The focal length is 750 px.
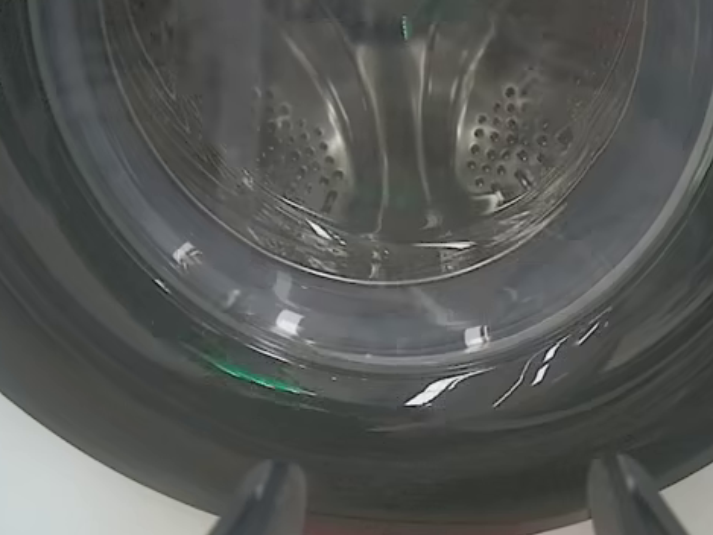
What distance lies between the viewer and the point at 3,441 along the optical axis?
1.510 feet

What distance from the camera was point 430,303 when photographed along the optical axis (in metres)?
0.436

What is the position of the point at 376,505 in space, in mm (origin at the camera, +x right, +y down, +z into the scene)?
(11, 138, 413)

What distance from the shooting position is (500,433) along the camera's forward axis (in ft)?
1.312

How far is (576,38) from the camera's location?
0.382 meters

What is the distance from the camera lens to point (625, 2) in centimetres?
36.5

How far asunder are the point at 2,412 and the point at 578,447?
1.104ft

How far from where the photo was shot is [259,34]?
40.3 cm

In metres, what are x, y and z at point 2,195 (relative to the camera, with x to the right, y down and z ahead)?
(-0.161, -0.031, 0.371)

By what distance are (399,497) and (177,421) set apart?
130 millimetres

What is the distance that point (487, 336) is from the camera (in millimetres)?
420

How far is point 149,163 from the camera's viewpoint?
0.418 metres

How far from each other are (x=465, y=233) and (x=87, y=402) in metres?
0.227

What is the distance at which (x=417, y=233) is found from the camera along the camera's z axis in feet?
1.430

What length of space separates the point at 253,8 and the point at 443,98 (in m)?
0.103

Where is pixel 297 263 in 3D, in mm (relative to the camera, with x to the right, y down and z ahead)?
(-33, 0, 442)

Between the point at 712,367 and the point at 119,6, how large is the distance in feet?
1.127

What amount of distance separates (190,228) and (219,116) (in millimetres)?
61
